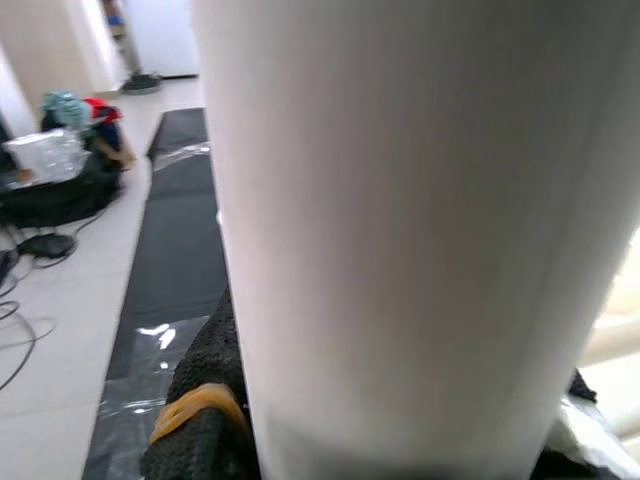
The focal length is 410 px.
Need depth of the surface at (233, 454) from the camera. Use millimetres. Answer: 64 mm, roughly.
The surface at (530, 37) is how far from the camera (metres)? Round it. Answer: That's 0.04 m.
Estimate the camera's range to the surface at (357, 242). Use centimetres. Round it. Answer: Around 5 cm.
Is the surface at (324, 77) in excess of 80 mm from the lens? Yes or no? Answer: No.
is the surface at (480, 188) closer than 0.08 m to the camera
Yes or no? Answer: Yes.
